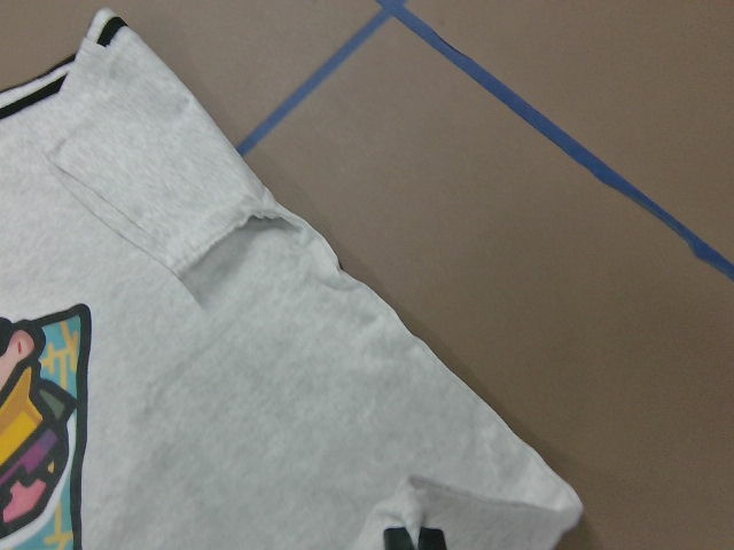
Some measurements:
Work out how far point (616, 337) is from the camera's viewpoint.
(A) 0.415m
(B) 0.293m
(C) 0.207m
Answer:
(B) 0.293m
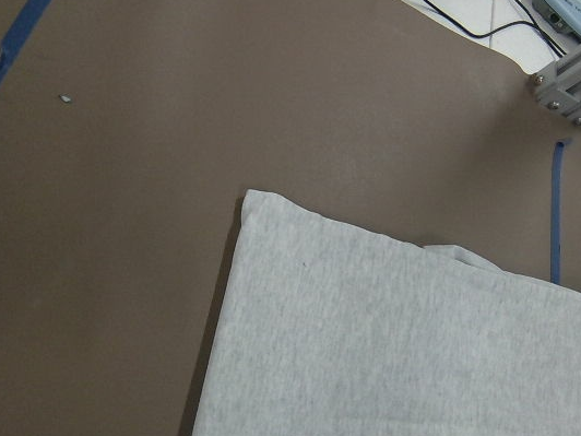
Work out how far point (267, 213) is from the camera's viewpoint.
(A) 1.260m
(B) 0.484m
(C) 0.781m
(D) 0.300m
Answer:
(D) 0.300m
